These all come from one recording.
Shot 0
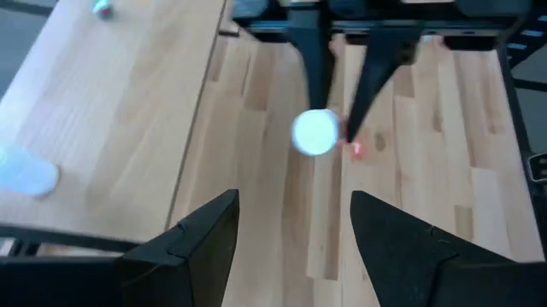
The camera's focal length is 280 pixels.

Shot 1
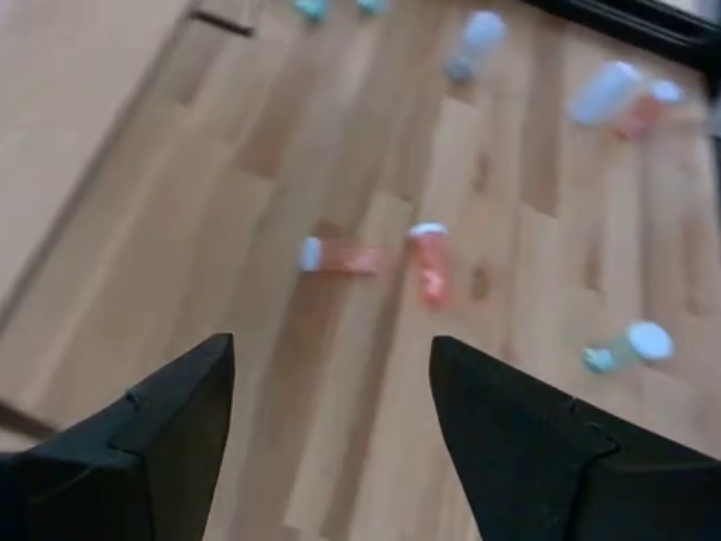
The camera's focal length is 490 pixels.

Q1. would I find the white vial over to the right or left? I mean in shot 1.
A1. right

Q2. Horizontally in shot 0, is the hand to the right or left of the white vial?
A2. right

